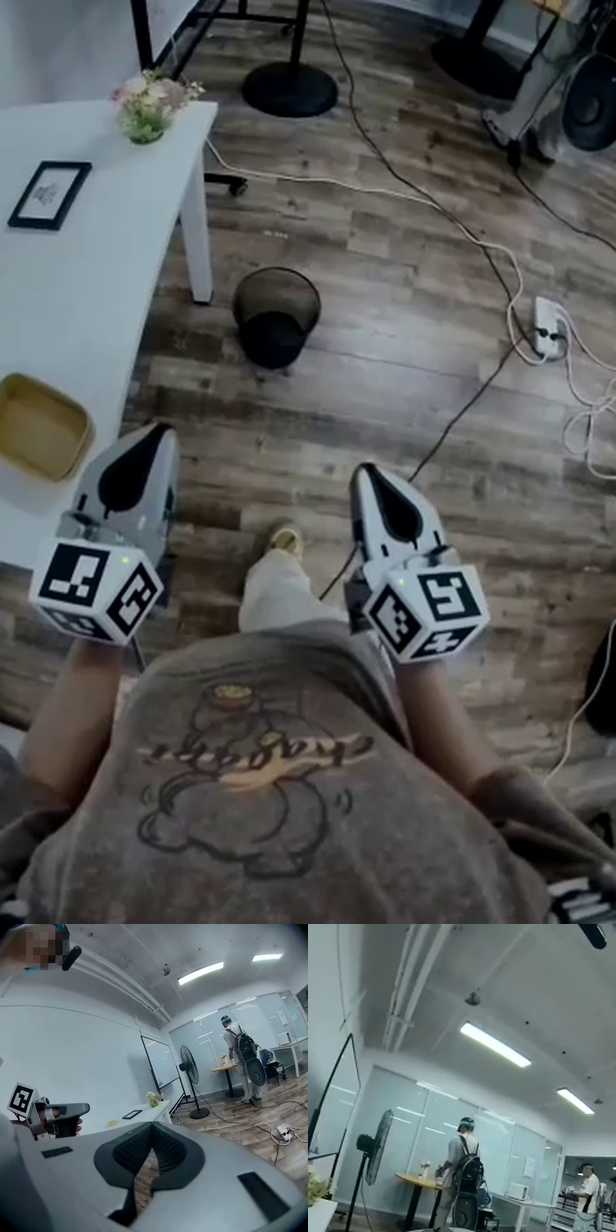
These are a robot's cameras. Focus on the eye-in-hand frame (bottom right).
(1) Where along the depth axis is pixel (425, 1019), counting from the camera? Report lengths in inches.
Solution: 138.4 inches
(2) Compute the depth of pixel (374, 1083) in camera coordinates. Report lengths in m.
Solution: 2.897 meters
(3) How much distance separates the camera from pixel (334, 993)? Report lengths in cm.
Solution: 126.3 centimeters
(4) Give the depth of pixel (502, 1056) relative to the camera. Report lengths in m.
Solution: 4.030 meters
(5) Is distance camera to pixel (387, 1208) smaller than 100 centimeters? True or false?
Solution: false
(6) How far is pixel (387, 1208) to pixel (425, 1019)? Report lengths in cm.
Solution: 351.6 centimeters
